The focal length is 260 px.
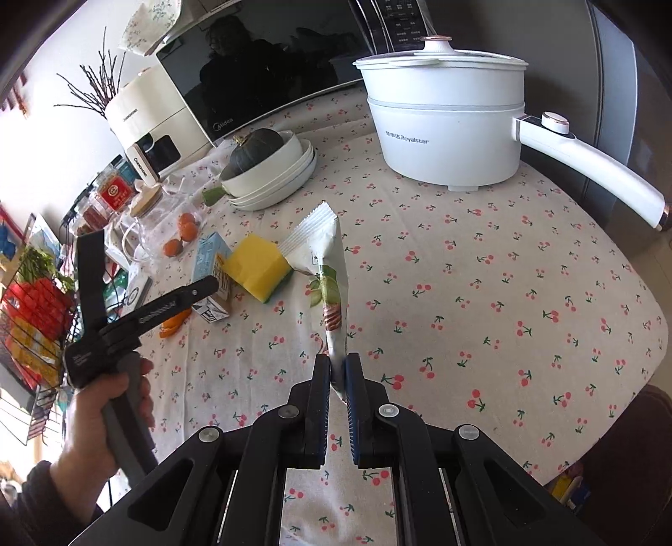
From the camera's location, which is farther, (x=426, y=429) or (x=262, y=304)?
(x=262, y=304)

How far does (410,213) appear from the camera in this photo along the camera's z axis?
291 mm

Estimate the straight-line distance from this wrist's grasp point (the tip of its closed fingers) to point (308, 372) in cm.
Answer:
10.5

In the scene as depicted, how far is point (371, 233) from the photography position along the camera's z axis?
289 mm

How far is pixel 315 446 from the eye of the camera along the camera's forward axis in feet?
0.22

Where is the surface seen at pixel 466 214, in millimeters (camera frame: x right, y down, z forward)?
(150, -94, 265)

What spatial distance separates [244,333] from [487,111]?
36.6cm

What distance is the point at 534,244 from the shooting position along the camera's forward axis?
21.4cm

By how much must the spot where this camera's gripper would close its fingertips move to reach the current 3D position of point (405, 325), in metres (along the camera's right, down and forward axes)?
(0.057, -0.011, 0.084)

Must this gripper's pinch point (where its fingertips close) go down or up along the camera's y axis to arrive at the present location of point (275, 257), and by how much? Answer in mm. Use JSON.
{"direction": "up", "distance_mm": 77}

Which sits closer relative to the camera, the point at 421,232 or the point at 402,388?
the point at 402,388

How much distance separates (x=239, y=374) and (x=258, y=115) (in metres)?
0.43

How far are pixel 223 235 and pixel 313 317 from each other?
26.7 cm

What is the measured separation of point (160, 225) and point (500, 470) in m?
0.67

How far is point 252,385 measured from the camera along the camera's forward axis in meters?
0.23

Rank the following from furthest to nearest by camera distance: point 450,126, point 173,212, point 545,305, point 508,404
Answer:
point 173,212 → point 450,126 → point 545,305 → point 508,404

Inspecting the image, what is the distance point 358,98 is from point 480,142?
0.30m

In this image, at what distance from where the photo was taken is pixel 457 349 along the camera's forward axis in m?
0.19

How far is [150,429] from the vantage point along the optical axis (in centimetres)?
23.7

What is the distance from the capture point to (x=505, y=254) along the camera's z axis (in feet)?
0.72

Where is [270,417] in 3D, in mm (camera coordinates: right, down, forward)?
(-22, 39, 75)

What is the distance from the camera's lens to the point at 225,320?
295 millimetres

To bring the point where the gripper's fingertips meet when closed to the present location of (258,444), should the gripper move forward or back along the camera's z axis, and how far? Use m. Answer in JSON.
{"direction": "back", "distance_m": 0.067}

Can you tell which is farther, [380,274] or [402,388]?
[380,274]

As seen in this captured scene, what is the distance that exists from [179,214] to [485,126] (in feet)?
1.91

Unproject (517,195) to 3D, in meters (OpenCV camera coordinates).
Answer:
(0.234, -0.130, 0.258)

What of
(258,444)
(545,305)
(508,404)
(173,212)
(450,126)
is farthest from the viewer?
(173,212)
